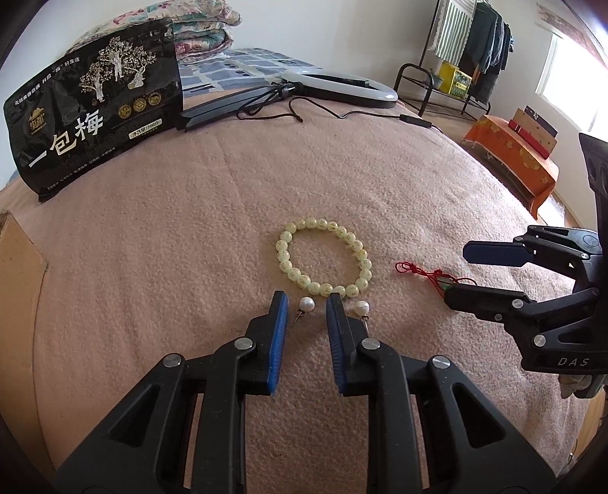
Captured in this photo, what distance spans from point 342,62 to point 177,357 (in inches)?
75.44

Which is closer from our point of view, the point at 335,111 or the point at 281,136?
the point at 281,136

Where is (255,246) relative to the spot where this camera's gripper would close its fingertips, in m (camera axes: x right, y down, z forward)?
(-0.031, -0.030, 0.017)

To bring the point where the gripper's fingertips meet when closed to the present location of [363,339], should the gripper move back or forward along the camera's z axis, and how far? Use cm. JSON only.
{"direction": "back", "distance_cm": 5.2}

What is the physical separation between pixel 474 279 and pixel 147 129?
37.4 cm

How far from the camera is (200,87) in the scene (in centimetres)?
39.8

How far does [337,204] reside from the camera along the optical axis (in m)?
0.182

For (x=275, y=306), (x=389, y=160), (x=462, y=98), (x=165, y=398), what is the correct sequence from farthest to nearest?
1. (x=462, y=98)
2. (x=389, y=160)
3. (x=275, y=306)
4. (x=165, y=398)

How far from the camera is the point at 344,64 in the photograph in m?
1.392

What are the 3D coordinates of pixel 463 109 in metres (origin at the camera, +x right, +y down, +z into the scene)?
(1.960, -1.606, 2.059)

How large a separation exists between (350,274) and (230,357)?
0.307ft

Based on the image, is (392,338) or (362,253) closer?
(392,338)

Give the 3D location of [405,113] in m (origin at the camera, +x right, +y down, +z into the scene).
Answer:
(0.204, -0.257, 0.395)

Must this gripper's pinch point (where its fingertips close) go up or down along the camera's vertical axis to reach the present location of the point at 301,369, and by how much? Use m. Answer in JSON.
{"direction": "down", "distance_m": 0.030}

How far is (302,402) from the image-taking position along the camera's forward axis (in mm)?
93

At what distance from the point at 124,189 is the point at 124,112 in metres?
0.107

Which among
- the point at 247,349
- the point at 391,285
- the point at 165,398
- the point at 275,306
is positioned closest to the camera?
the point at 165,398

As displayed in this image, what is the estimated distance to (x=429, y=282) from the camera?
0.146 meters

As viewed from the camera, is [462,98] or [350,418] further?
[462,98]

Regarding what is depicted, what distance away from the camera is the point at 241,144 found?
0.740ft

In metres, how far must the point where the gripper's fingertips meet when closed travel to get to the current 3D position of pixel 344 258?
0.040

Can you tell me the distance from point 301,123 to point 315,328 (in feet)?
0.818

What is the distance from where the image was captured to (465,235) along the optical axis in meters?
0.183

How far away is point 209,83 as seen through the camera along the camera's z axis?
1.402 feet

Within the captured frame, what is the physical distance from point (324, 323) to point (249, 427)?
6.9cm

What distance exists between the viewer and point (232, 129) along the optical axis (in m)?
0.245

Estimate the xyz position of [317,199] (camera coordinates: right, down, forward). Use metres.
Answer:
(0.010, -0.032, 0.182)
